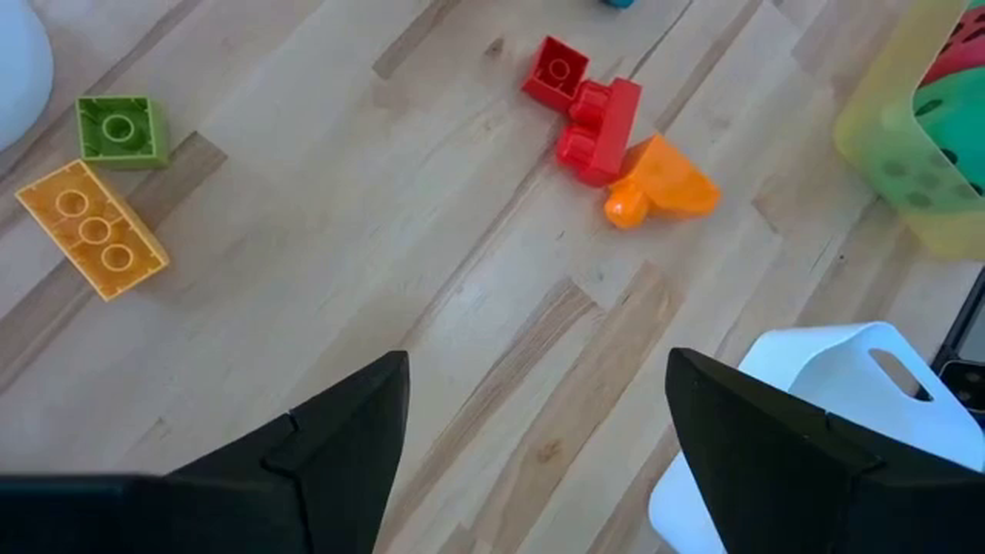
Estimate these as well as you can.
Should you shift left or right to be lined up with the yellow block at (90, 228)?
Left
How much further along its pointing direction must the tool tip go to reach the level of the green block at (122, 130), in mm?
Around 167 millimetres
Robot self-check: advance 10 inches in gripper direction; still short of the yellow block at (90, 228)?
No
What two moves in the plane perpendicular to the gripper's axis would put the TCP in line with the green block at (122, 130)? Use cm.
20.3 centimetres left and 4.2 centimetres up
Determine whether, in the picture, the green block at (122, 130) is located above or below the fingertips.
Above
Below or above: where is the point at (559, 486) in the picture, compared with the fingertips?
Below
